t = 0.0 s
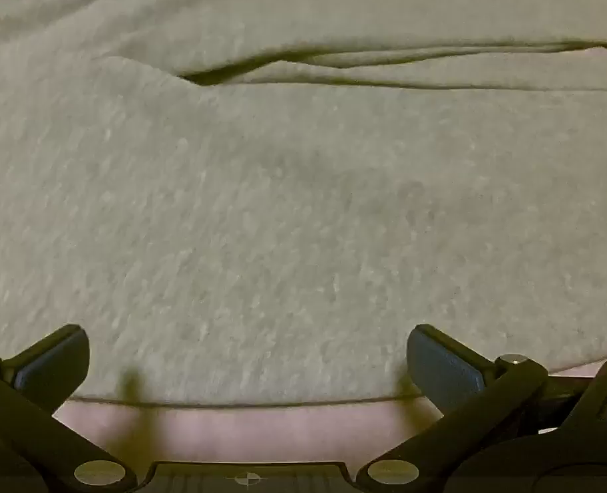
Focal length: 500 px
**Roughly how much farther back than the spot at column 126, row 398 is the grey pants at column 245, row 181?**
approx. 6.2cm

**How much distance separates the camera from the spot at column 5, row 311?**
approx. 21.1cm

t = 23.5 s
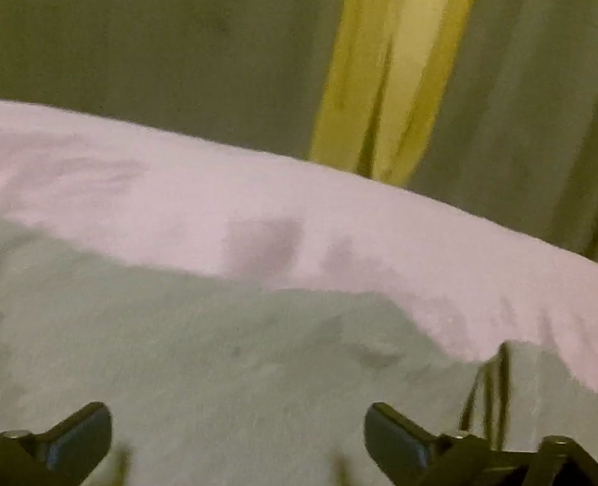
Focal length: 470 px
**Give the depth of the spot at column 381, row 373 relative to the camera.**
approx. 22.2cm

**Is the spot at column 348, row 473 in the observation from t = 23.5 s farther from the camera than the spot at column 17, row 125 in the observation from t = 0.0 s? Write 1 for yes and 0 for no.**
0

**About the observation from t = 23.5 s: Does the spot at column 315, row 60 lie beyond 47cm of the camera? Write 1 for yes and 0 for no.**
1

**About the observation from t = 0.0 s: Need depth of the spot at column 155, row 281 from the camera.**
approx. 22.9cm

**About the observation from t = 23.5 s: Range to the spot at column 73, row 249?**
approx. 22.6cm

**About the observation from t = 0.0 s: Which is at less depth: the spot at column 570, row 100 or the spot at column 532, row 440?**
the spot at column 532, row 440

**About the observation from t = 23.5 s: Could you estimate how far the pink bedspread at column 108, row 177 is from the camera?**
approx. 38.9cm

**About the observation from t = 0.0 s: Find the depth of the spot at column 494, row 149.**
approx. 29.4cm

